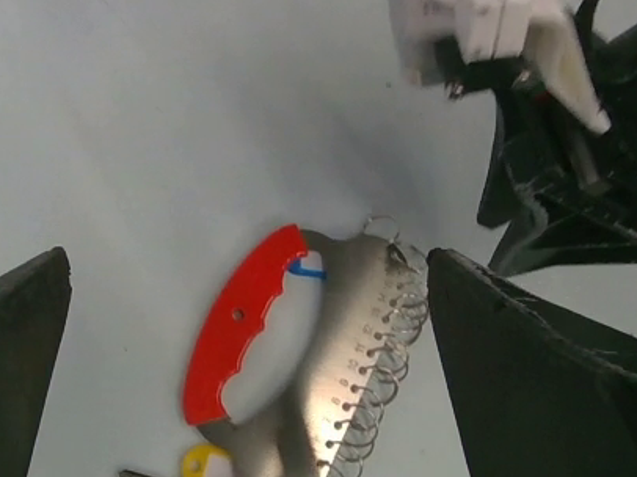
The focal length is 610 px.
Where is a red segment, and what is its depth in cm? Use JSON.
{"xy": [237, 314], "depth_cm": 32.6}
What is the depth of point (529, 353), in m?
0.096
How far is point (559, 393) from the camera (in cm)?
8.7
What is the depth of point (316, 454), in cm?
30.2
